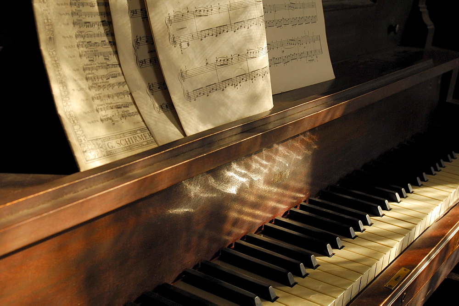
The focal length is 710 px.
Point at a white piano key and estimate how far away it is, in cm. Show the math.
Location: (354, 264)
Endpoints: (318, 256), (374, 271)
Span in the image = sqrt((374 - 318)^2 + (271 - 256)^2) = 58 px
True span: about 6.0 cm
Depth = focal length * true span / span in the image = 710 * 6.0 / 58 = 73.4 cm
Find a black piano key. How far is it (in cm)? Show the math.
Location: (258, 267)
Endpoints: (221, 252), (295, 281)
Span in the image = sqrt((295 - 221)^2 + (281 - 252)^2) = 79 px
True span: about 8.0 cm
Depth = focal length * true span / span in the image = 710 * 8.0 / 79 = 71.9 cm
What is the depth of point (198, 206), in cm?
69.5
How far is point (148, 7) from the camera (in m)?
0.65
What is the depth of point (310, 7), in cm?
88.2
